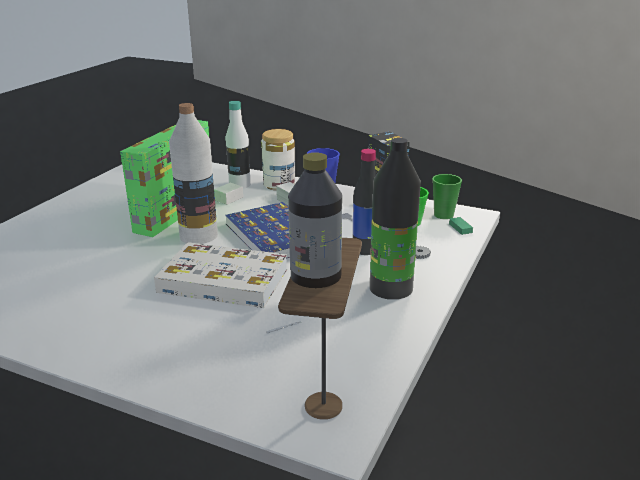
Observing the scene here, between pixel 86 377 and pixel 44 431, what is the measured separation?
1213mm

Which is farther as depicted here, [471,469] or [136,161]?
[471,469]

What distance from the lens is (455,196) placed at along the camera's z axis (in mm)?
1584

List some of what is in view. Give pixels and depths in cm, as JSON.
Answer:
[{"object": "bottle", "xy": [315, 226], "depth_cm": 82.1}]

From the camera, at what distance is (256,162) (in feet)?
14.066

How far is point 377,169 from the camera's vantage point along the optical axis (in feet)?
5.405

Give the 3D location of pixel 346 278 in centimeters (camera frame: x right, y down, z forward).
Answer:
(3.6, 5.2, 88.4)

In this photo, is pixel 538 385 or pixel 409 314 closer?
pixel 409 314

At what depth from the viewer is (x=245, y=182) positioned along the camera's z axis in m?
1.786

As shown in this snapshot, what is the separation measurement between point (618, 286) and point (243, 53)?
380.9cm

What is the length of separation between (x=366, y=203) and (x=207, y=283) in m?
0.375

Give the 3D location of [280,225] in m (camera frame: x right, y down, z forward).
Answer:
(-0.092, -0.034, 1.530)

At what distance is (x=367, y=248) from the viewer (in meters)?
1.443

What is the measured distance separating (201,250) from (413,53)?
3.240 meters

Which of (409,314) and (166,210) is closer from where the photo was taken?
(409,314)

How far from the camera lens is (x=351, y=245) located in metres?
0.969

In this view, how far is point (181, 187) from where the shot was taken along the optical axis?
144.1 cm

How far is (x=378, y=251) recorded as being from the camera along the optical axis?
1.255 metres
